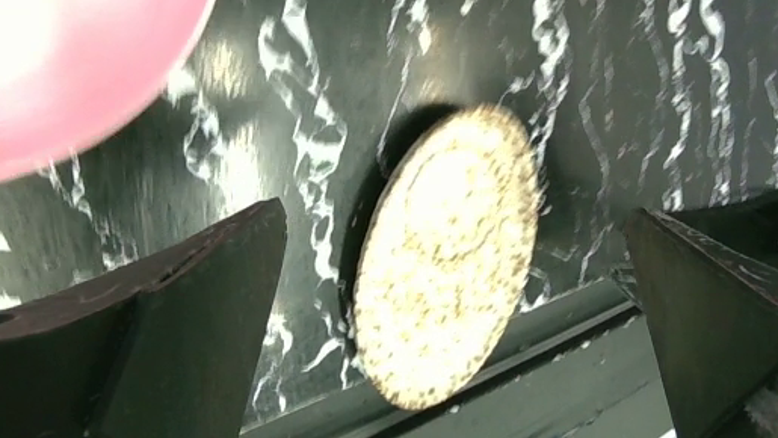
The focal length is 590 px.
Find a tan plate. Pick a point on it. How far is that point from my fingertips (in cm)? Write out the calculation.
Where the fingertips would meet: at (459, 218), depth ≈ 14.9 cm
Tan plate: at (446, 252), depth ≈ 33.6 cm
Ahead = object depth - fingertip depth = 33.6 - 14.9 = 18.7 cm
Right of the fingertips ≈ -1.0 cm
Down from the fingertips ≈ 4.4 cm
Distance = sqrt(ahead^2 + right^2 + down^2) = sqrt(18.7^2 + (-1.0)^2 + 4.4^2) = 19.2 cm
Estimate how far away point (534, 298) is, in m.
0.388
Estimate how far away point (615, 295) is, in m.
0.449
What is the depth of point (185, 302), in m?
0.093
